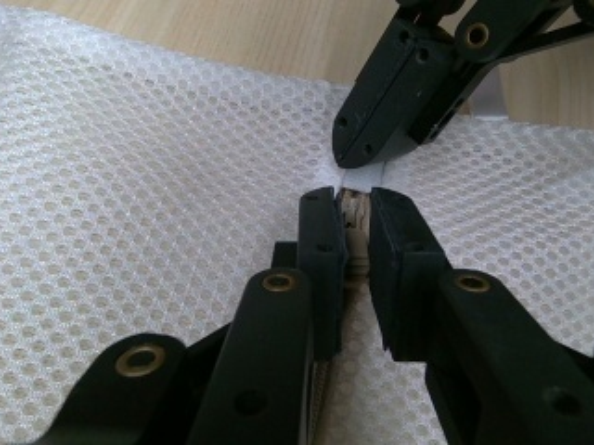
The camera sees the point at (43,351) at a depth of 102 millimetres.
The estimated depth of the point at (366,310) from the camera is 108 millimetres.
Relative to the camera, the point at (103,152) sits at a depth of 120 millimetres.
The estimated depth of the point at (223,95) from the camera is 131 millimetres.
